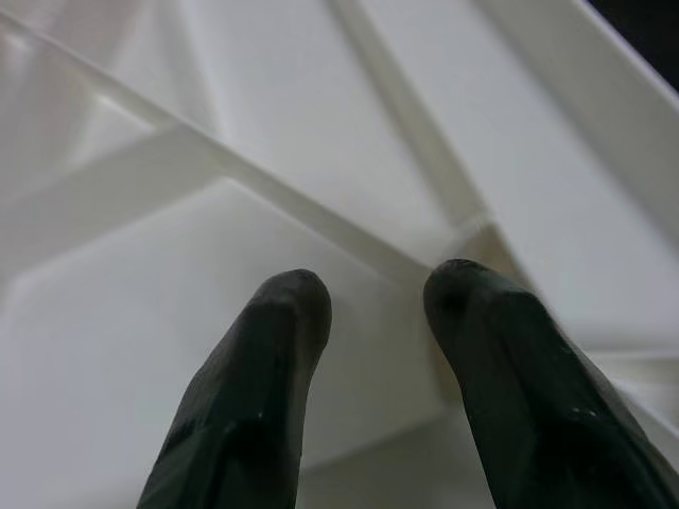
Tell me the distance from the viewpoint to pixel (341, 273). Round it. 12 cm
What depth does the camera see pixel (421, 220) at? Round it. 12 cm
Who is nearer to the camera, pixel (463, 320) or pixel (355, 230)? Pixel (463, 320)
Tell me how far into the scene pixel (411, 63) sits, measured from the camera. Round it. 14 cm
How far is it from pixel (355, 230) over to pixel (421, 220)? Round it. 2 cm
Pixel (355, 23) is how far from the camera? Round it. 15 cm
